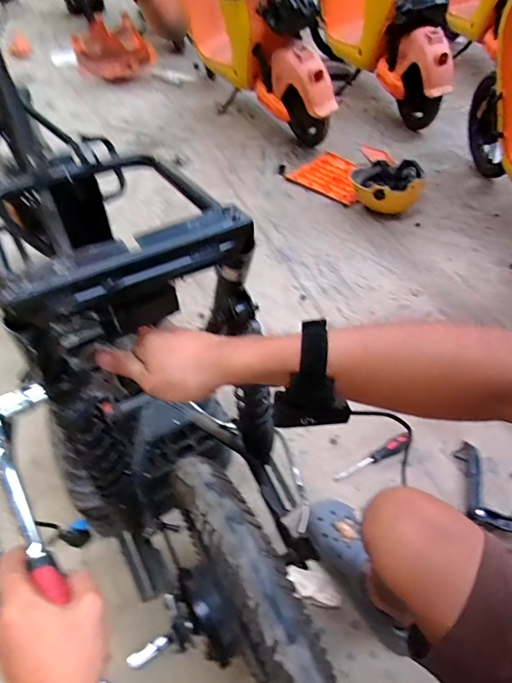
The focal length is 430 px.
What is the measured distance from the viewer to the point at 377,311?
1239 mm

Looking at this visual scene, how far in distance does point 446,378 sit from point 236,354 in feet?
0.521

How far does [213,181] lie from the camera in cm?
174.5

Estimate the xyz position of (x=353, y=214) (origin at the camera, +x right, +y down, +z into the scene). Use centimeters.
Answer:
(36.6, -47.6, 159.4)

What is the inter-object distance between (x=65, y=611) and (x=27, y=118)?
0.909 metres

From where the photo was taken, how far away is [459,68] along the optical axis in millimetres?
1776

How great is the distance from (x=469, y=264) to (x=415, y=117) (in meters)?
1.117

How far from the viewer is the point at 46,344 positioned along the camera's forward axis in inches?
14.82

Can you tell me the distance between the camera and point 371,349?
32.1 cm

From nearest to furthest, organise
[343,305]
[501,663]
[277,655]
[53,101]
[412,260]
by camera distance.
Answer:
1. [501,663]
2. [277,655]
3. [343,305]
4. [412,260]
5. [53,101]

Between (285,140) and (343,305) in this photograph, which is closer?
(343,305)

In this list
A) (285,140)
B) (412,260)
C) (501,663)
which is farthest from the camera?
(285,140)

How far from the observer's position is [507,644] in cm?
35.8

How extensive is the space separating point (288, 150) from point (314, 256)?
30.98 inches

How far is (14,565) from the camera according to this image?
0.328 metres

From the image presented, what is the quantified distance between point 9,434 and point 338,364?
0.285 m

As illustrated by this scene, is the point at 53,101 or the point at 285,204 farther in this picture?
the point at 53,101

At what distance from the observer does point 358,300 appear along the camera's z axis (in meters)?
1.269

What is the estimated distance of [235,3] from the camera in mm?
1586

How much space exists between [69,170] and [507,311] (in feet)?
4.214

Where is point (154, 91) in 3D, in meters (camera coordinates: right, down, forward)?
(-0.586, -1.442, 2.452)

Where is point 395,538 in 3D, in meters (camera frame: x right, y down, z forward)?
(0.128, 0.182, 0.394)

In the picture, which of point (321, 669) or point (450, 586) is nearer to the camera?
point (450, 586)
